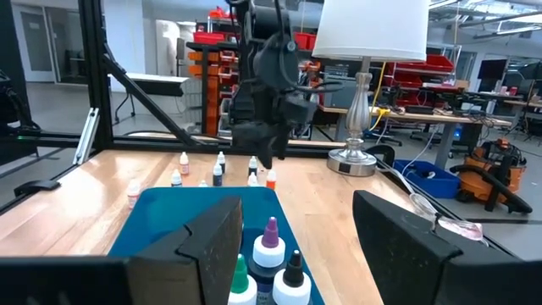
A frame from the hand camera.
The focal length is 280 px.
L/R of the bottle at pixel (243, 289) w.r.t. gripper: left
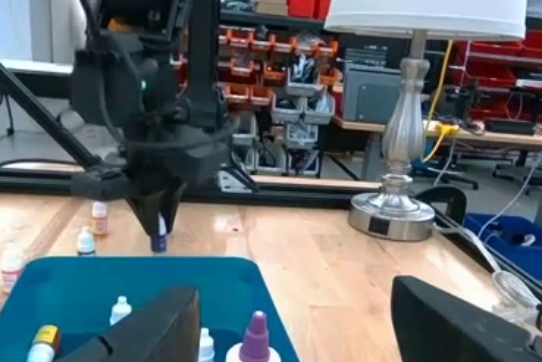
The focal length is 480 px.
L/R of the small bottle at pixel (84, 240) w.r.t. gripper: left
